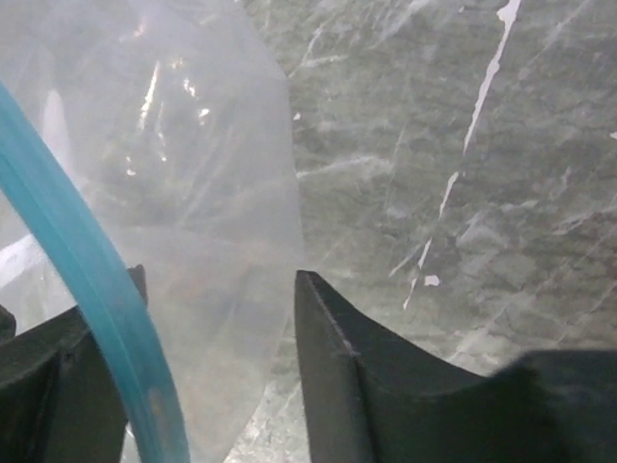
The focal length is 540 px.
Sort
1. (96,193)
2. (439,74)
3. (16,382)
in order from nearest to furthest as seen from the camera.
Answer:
(16,382) < (439,74) < (96,193)

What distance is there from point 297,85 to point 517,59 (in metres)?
0.128

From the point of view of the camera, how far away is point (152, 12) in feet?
1.195

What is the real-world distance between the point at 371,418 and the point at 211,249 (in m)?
0.271

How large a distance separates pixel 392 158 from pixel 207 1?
0.562ft

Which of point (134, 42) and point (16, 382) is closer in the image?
point (16, 382)

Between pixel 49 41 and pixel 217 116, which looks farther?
pixel 49 41

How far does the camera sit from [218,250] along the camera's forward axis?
329 mm

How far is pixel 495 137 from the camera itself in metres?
0.313

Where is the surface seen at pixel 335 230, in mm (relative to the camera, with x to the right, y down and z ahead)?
(15, -1, 323)

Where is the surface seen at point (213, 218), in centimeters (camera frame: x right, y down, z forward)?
(-6.1, -0.8, 33.3)

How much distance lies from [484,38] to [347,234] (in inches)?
5.49

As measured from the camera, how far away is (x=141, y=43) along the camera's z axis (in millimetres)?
359

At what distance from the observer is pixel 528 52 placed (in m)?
0.317

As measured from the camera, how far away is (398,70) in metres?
0.330

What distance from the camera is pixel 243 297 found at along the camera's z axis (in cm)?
32.2

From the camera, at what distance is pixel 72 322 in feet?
0.323

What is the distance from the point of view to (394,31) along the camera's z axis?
33.4cm

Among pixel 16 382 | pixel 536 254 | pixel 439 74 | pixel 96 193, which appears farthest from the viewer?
pixel 96 193

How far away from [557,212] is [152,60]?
267 mm

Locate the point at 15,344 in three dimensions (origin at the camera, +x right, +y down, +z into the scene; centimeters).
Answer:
(-5.0, 1.9, 8.6)
